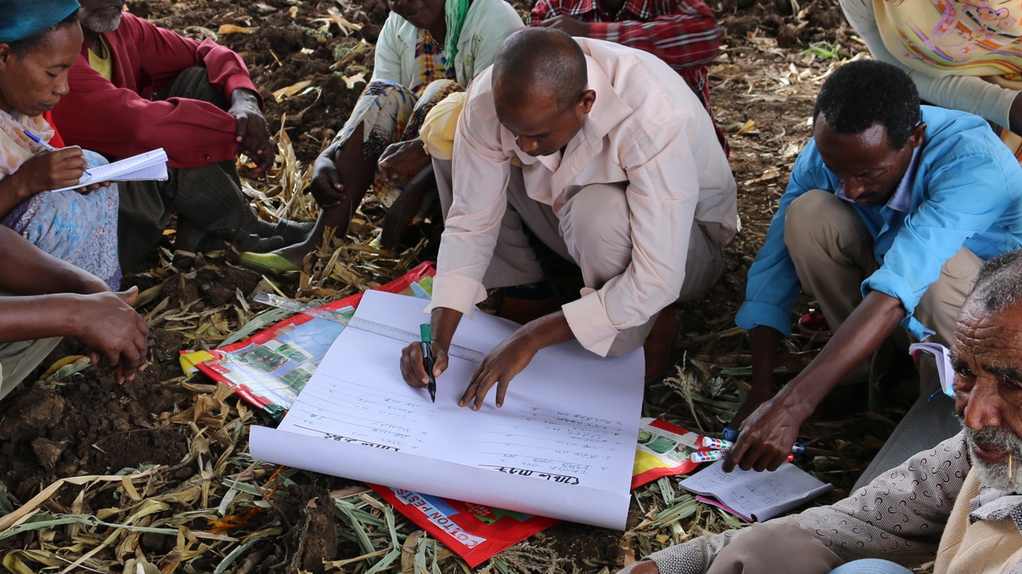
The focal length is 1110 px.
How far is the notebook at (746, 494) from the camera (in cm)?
290.6
